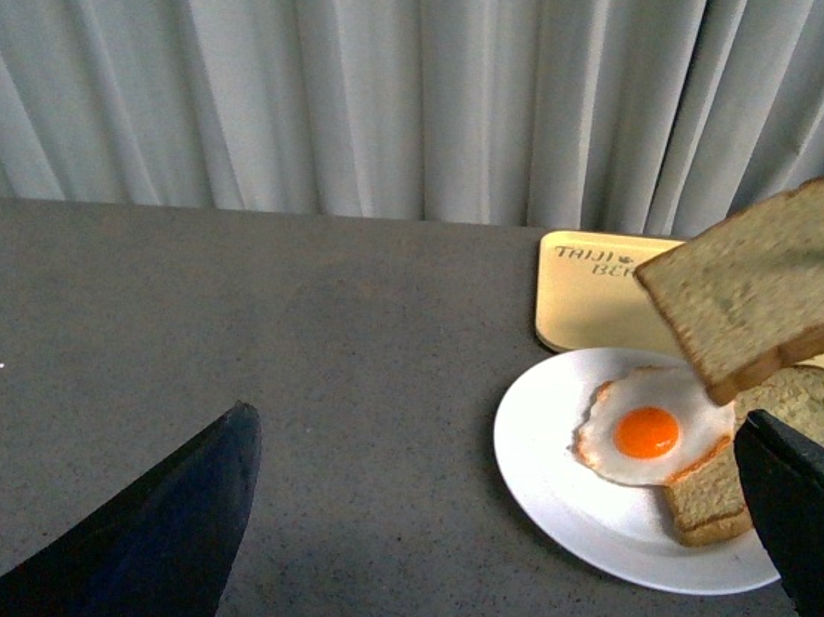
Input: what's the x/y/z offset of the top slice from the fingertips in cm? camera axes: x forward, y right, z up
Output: [23.8, 18.7, 3.0]
